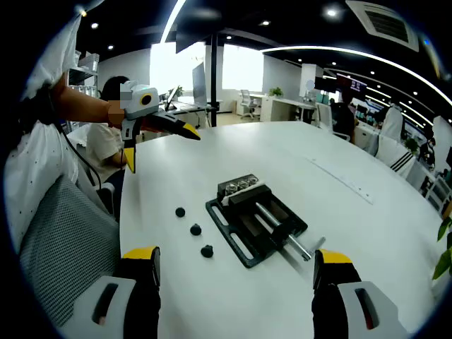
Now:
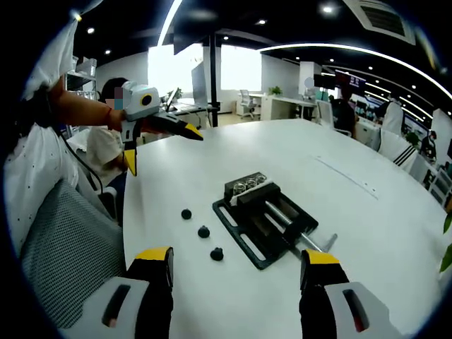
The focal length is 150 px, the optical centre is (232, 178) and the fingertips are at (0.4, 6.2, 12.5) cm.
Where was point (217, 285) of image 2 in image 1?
[207, 281]
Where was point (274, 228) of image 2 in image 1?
[263, 229]
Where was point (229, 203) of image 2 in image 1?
[221, 202]
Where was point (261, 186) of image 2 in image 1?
[252, 188]
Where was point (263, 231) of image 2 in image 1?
[252, 231]
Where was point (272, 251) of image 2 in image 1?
[260, 250]
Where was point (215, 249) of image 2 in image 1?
[205, 246]
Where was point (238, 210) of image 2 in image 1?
[229, 210]
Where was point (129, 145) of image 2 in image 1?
[129, 143]
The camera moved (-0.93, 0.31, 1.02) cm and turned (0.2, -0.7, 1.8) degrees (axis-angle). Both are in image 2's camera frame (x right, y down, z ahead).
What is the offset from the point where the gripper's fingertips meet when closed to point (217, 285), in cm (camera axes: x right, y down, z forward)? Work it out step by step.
Same point in image 1: (207, 281)
Lens distortion: too large to triangulate
Depth by eye ≈ 15.9 cm
Right of the camera ≈ -1.9 cm
Down from the camera ≈ 13.9 cm
Offset = (right, down, depth) - fingertips = (-1.9, 13.9, 15.9) - (0.4, 6.2, 12.5) = (-2.3, 7.7, 3.4) cm
Between the fingers? no
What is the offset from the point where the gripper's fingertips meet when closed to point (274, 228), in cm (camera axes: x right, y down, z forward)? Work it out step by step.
Same point in image 1: (263, 229)
Lens distortion: small
Corrected for the turn = (263, 229) rotated by (-0.2, 0.7, -1.8) degrees = (267, 229)
Shift in x = 267 - 274 = -7 px, too small to triangulate
Depth by eye ≈ 21.0 cm
Right of the camera ≈ 6.2 cm
Down from the camera ≈ 7.4 cm
Offset = (right, down, depth) - fingertips = (6.2, 7.4, 21.0) - (0.4, 6.2, 12.5) = (5.8, 1.2, 8.5) cm
Between the fingers? no
